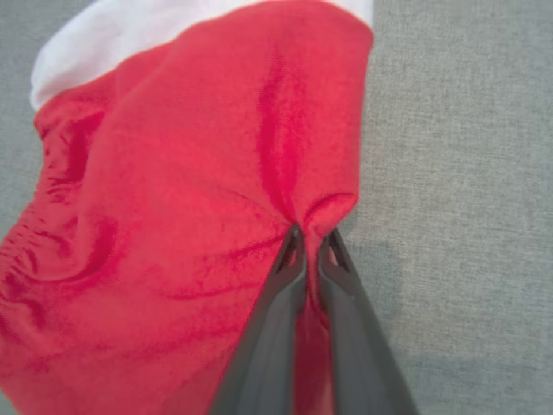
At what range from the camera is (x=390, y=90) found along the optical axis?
0.470 feet

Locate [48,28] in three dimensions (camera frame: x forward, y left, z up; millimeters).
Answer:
(197, 156, 122)

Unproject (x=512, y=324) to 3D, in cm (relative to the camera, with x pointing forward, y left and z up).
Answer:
(11.9, -10.8, -5.4)

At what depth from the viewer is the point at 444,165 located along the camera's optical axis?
13.3 centimetres

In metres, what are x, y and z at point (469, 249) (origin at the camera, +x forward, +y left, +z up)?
(0.126, -0.091, -0.020)

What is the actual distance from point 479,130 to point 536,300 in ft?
0.279

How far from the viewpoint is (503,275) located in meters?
0.122

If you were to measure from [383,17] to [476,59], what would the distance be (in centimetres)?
5.6

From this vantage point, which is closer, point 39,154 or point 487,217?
point 487,217

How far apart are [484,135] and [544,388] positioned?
0.397 feet

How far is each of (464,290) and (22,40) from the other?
0.315 metres

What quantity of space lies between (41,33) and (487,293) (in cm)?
31.2

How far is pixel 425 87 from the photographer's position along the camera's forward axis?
140mm

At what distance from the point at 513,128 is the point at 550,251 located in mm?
62

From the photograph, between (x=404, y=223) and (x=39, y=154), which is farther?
(x=39, y=154)

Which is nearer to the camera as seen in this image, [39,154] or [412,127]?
[412,127]

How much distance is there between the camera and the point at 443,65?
14.1 cm

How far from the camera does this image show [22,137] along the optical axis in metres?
0.184

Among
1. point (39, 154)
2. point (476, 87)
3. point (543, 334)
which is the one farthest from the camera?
point (39, 154)

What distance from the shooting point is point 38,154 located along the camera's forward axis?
0.179 m

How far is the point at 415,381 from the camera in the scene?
0.124 m

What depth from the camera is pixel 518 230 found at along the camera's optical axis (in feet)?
0.403

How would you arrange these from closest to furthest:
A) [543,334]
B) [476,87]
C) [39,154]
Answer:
[543,334]
[476,87]
[39,154]
